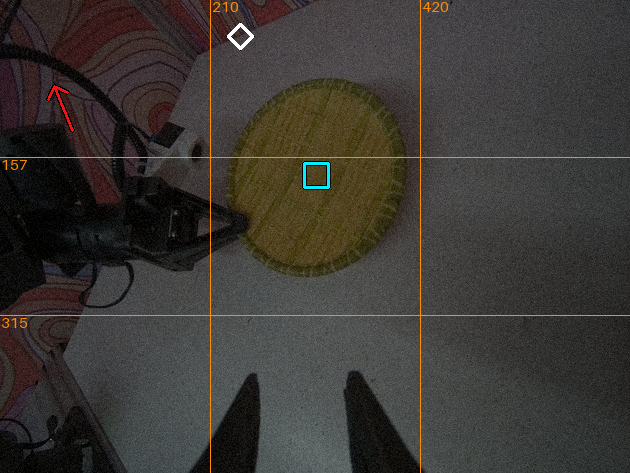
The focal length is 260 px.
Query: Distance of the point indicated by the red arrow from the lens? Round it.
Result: About 19 inches.
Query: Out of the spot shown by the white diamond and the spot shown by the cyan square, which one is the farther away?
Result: The spot shown by the white diamond.
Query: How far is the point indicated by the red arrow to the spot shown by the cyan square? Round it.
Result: About 23 inches.
